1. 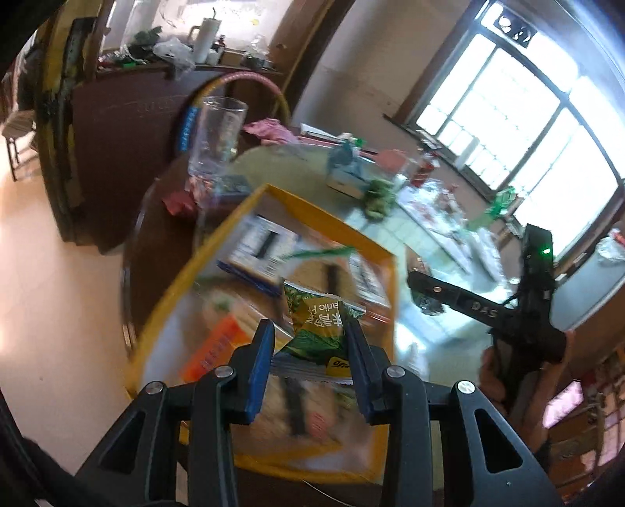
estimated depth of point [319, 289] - 9.5 in
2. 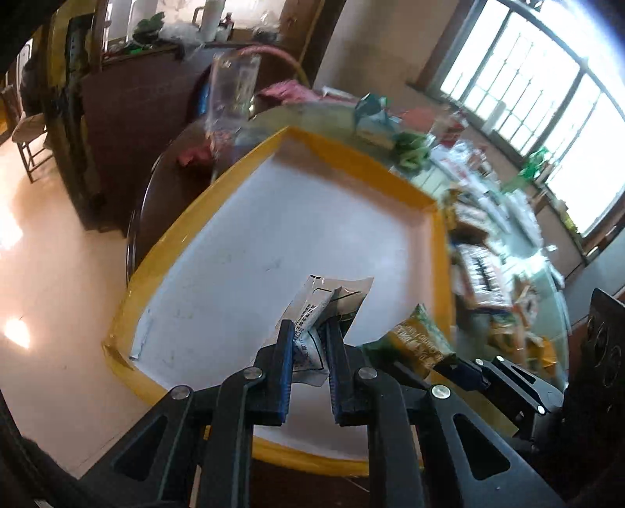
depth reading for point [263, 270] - 7.7 in
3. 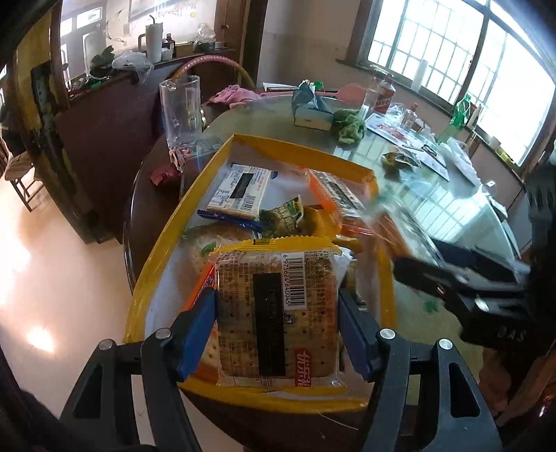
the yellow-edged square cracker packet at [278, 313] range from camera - 4.2 in
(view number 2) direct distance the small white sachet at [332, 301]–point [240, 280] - 3.7 in
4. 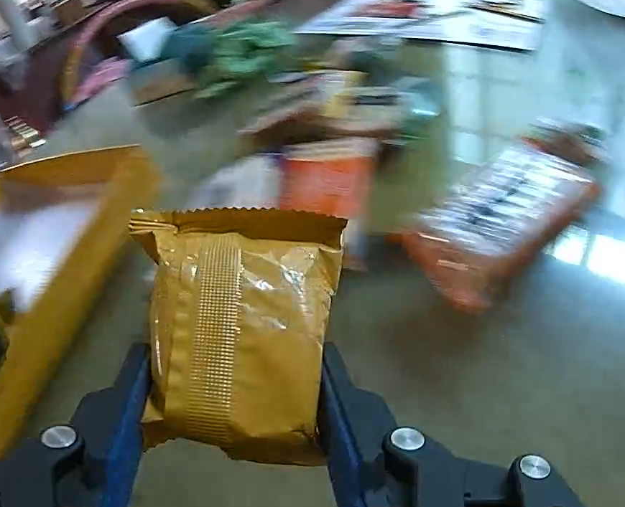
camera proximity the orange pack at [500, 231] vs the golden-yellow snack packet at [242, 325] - the golden-yellow snack packet
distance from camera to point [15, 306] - 10.2 in
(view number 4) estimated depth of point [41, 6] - 44.6 in
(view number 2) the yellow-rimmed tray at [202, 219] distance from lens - 7.4 in
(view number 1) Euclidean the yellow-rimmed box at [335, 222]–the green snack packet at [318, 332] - 10.1 in
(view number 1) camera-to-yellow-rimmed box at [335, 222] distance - 13.8 in
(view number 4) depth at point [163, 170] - 15.7 in
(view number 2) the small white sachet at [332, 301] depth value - 4.5 in
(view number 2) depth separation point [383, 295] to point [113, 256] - 26.6 in
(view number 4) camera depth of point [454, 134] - 13.1 in
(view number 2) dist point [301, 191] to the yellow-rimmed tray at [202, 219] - 4.7 in
